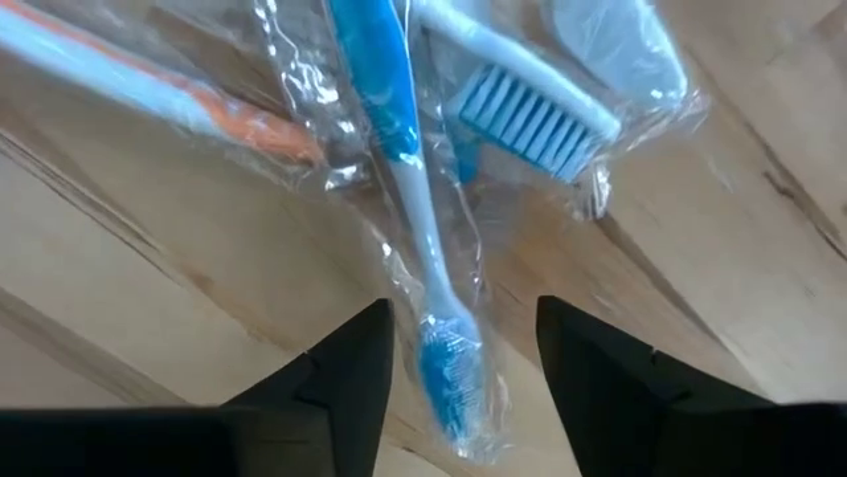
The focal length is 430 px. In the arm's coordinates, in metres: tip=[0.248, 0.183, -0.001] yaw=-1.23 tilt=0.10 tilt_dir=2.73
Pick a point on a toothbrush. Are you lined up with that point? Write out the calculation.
Toothbrush: at (50, 44)
Going straight down, the gripper lands at: (474, 311)
Error right in the image ≈ -0.084 m
Error up in the image ≈ 0.062 m
Image right, in the arm's axes = (cos(yaw), sin(yaw)) = (cos(-1.23), sin(-1.23)) = (0.334, -0.942)
Image up, in the arm's axes = (-sin(yaw), cos(yaw)) = (0.942, 0.334)
Move = error right × image right + error up × image up = -0.084 × (0.334, -0.942) + 0.062 × (0.942, 0.334) = (0.030, 0.100) m
Goal = tip + move = (0.248, 0.183) + (0.030, 0.100) = (0.278, 0.283) m
Length of the move = √(0.030² + 0.100²) = 0.104 m
Lined up (within 0.02 m)? 0.104 ≥ 0.02, so no
